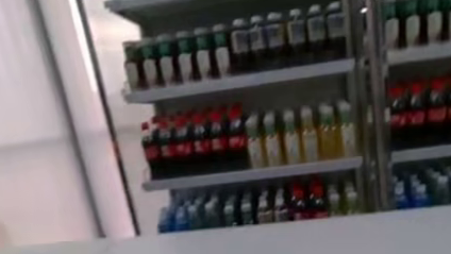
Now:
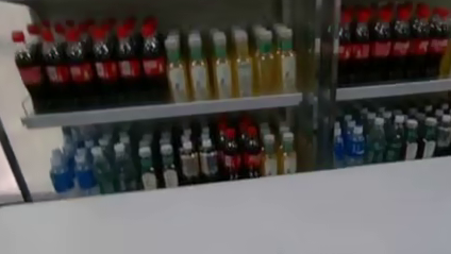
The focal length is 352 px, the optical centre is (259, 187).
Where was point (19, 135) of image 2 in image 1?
[139, 196]
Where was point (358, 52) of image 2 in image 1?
[413, 118]
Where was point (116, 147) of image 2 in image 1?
[207, 205]
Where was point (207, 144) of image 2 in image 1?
[280, 202]
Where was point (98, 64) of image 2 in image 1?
[196, 142]
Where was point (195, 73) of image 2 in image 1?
[269, 145]
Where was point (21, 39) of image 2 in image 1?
[147, 127]
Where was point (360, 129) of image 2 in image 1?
[423, 187]
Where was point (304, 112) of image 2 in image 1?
[366, 173]
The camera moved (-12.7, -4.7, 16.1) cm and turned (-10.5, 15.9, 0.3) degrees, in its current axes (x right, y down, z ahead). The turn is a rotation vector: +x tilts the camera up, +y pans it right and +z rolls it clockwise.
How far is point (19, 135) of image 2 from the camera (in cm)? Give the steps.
In image 1: (139, 196)
Lens distortion: small
With the camera's turn undone = (139, 196) rotated by (10.5, -15.9, -0.3) degrees = (12, 128)
Shift in x = 12 − 19 = -7 px, too small to triangulate
Estimated depth ≈ 159.4 cm
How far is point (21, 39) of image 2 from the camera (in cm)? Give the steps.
In image 1: (147, 127)
Lens distortion: small
With the camera's turn undone = (147, 127) rotated by (10.5, -15.9, -0.3) degrees = (14, 44)
Shift in x = 14 − 21 = -7 px, too small to triangulate
Estimated depth ≈ 100.2 cm
